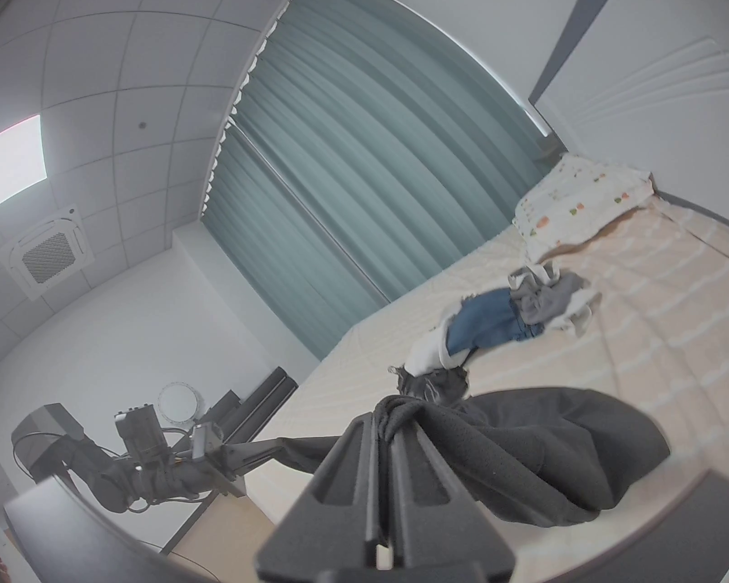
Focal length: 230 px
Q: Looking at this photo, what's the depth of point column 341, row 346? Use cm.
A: It's about 178.9 centimeters away.
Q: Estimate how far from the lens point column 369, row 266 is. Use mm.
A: Roughly 2075 millimeters.
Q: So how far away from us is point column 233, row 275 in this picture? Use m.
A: About 3.019 meters.
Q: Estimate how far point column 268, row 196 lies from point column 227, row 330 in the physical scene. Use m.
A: Roughly 1.890 meters in a straight line.
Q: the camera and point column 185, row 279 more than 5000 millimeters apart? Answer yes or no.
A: no
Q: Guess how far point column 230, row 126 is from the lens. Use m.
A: It's 1.994 meters away.
